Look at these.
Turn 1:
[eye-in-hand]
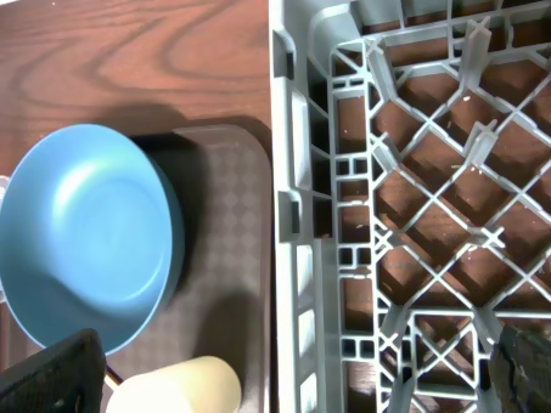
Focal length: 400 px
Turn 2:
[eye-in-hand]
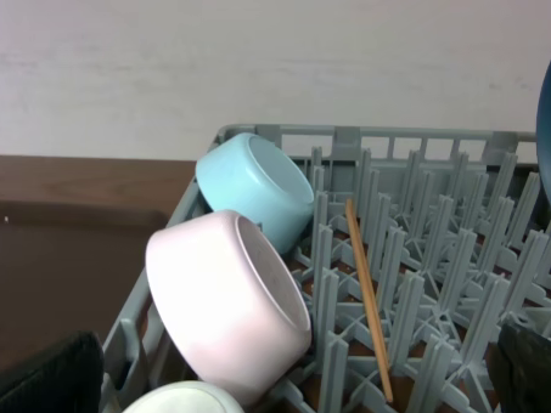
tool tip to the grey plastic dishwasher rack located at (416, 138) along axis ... 40.4 centimetres
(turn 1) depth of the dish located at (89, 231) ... 39.3 centimetres
